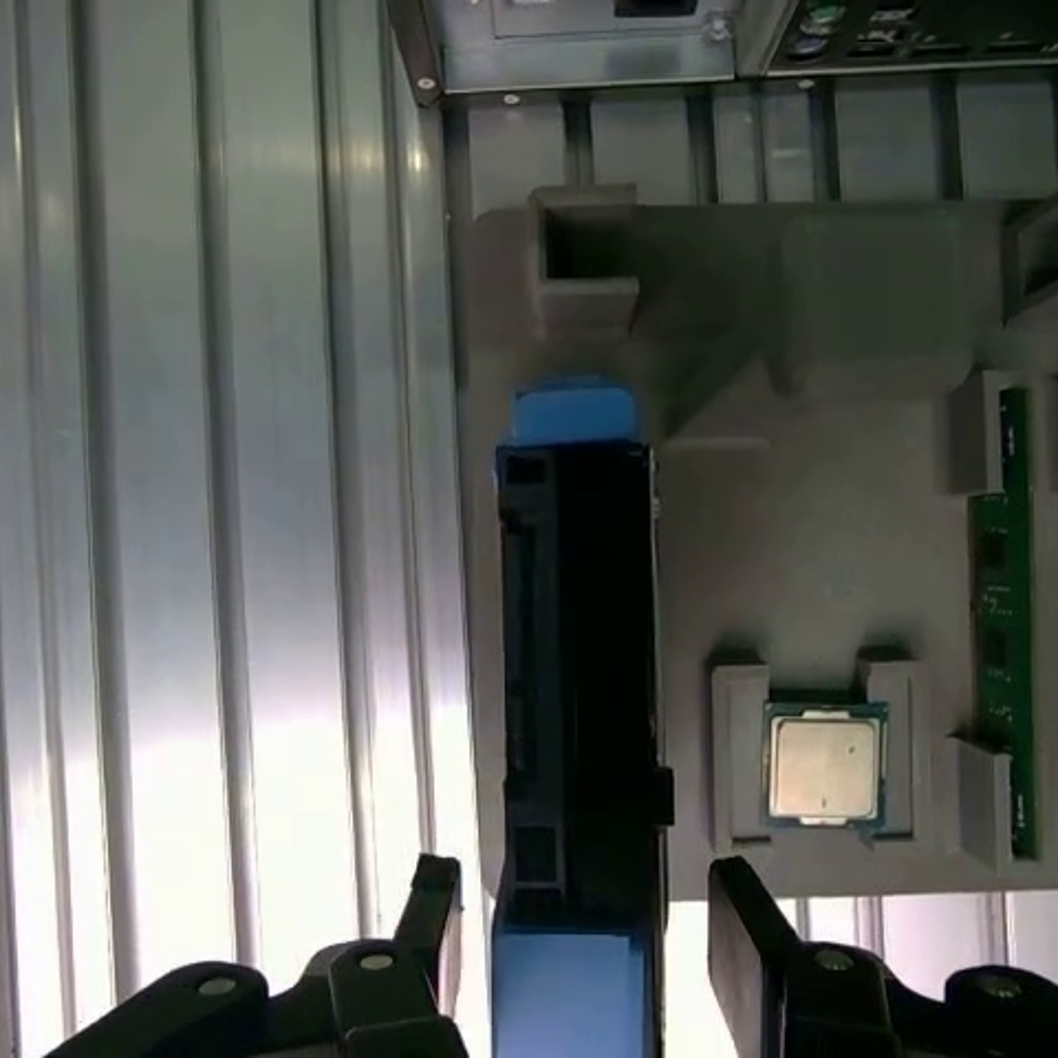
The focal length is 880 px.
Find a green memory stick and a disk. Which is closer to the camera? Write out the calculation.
Green memory stick: at (999, 620), depth ≈ 25.7 cm
Disk: at (580, 642), depth ≈ 12.2 cm
Compare the depths: 12.2 < 25.7
Answer: disk
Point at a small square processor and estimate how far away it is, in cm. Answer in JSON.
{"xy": [821, 765], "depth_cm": 25.8}
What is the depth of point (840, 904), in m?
0.278
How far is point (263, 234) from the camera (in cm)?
28.0
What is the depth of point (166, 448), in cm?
27.9
